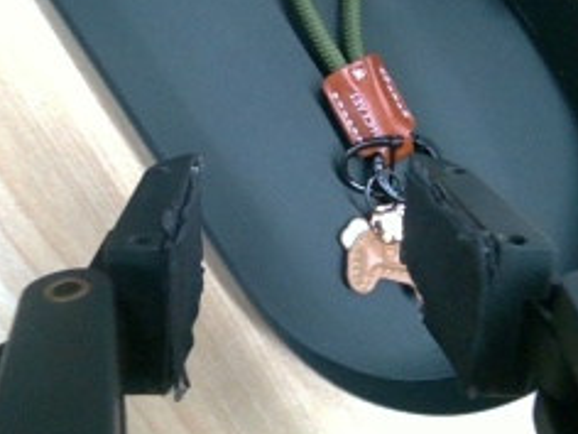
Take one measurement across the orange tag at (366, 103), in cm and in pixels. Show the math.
True size: about 3.8 cm
Edges: (347, 68), (397, 158)
Size in the image = sqrt((397 - 347)^2 + (158 - 68)^2) = 103 px
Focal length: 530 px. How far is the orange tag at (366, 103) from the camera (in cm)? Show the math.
Depth = focal length * true size / size in the image = 530 * 3.8 / 103 = 19.6 cm
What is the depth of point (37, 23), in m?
0.198
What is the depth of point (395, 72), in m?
0.207
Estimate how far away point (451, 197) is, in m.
0.085
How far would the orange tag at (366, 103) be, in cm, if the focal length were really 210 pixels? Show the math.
Depth = focal length * true size / size in the image = 210 * 3.8 / 103 = 7.7 cm
